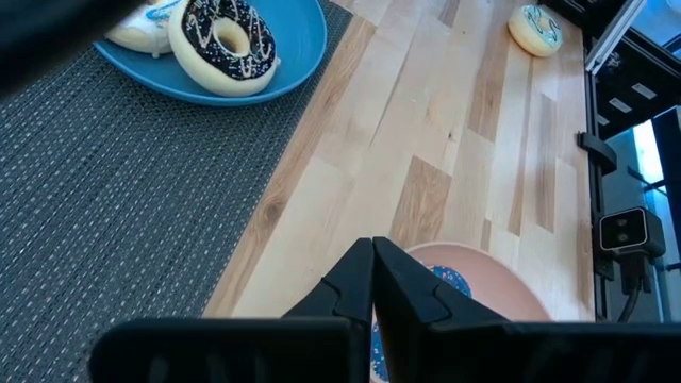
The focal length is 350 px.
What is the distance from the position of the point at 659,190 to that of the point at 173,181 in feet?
9.067

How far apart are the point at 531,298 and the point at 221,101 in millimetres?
293

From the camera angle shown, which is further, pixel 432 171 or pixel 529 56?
pixel 529 56

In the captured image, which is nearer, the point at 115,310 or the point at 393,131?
the point at 115,310

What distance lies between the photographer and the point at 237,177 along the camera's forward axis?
0.264 meters

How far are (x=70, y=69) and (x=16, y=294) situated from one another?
0.161m

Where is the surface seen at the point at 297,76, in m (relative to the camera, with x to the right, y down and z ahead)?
(-0.039, -0.103, 0.296)

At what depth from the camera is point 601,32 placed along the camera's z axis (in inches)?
22.85

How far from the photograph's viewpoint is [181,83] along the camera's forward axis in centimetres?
26.9

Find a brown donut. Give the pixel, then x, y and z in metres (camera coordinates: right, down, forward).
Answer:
[222, 43], at (-0.092, -0.116, 0.262)

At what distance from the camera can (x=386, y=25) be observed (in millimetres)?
406

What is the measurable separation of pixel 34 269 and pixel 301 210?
16.7 cm

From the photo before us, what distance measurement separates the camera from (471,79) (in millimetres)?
423

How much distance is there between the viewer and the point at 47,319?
7.51 inches

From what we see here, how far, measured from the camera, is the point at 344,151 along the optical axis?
0.310 m

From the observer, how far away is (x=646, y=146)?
2228 mm

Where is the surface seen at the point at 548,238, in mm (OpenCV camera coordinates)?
(215, 46, 359)

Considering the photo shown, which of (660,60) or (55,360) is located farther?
(660,60)
